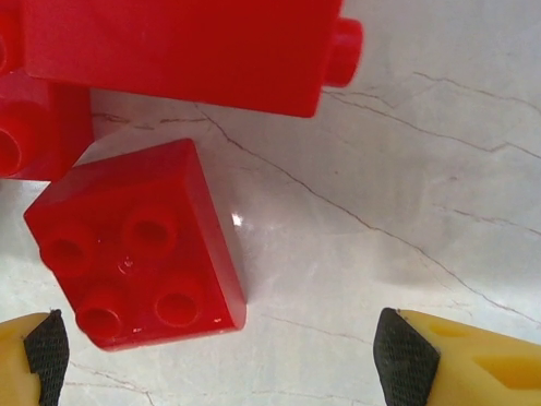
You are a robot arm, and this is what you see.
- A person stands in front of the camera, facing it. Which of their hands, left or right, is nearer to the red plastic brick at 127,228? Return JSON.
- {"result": "right"}
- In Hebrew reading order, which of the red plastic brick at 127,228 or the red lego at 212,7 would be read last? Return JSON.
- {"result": "the red plastic brick"}
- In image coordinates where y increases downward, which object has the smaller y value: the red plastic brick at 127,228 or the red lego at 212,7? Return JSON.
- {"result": "the red lego"}
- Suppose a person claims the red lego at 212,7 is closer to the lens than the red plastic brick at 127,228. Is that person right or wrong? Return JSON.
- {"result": "right"}
